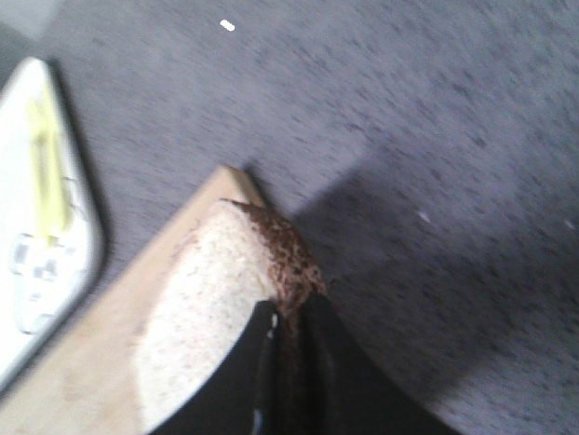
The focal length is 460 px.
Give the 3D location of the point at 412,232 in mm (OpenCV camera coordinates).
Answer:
(51, 6, 190)

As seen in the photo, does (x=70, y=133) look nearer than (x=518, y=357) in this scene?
No

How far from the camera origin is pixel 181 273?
186mm

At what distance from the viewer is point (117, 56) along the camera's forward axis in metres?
0.382

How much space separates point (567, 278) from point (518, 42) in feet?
0.308

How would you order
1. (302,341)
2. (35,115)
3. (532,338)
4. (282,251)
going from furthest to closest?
(35,115)
(532,338)
(282,251)
(302,341)

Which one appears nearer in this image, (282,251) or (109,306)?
(282,251)

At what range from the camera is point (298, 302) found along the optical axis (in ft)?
0.364

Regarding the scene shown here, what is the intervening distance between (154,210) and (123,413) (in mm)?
122

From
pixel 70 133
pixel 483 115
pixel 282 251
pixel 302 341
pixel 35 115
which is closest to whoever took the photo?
pixel 302 341

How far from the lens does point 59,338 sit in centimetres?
33.4

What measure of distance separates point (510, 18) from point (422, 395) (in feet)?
0.500

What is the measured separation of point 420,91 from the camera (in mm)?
203

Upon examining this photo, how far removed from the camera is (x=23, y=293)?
37.8 centimetres

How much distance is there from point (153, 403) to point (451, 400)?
12.0 cm

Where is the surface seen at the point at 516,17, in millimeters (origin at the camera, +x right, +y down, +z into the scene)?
(91, -80, 184)

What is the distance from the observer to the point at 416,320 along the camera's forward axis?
17.9cm

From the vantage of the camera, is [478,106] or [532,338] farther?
[478,106]

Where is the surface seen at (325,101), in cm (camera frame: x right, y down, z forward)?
(1.8, -6.0, 23.6)

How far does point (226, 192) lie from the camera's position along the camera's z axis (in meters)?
0.239

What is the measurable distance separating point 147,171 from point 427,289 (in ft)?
0.706

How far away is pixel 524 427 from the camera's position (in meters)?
0.153

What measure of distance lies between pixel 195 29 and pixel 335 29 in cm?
12.5
